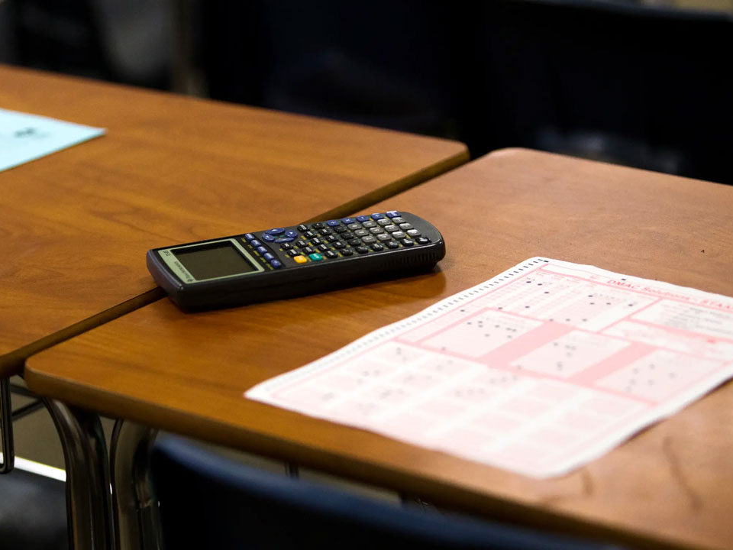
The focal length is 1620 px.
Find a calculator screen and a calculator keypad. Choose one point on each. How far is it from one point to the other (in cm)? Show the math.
Calculator screen: pixel (213, 260), depth: about 98.0 cm
Calculator keypad: pixel (335, 239), depth: about 100.3 cm
Gap across the image: about 7.5 cm
Depth gap = 100.3 - 98.0 = 2.3 cm
Distance = sqrt(gap across the image^2 + depth gap^2) = sqrt(7.5^2 + 2.3^2) = 7.8 cm
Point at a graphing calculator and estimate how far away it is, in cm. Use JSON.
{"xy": [295, 260], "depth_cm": 97.2}
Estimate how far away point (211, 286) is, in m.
0.946
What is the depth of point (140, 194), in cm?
114.8
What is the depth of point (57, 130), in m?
1.305
